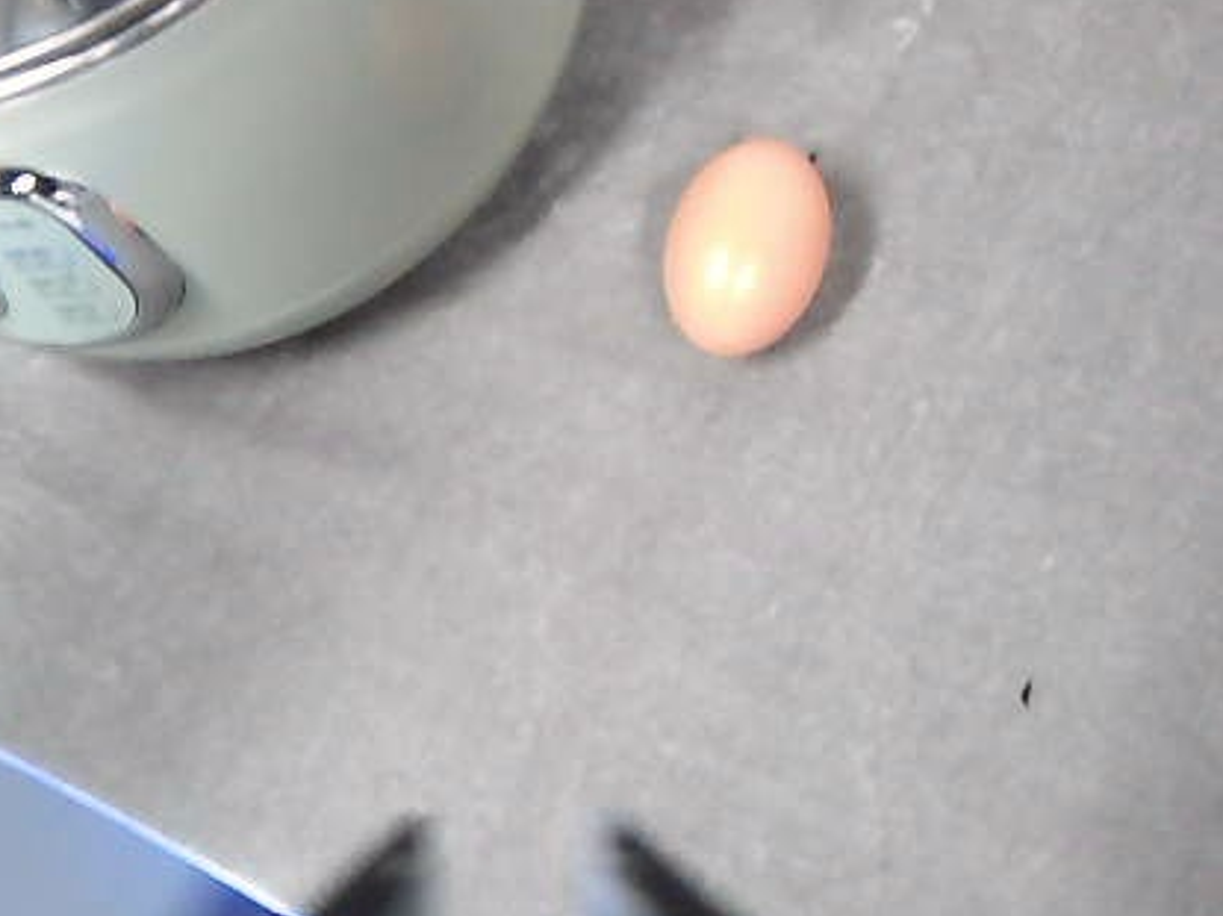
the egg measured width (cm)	4.3
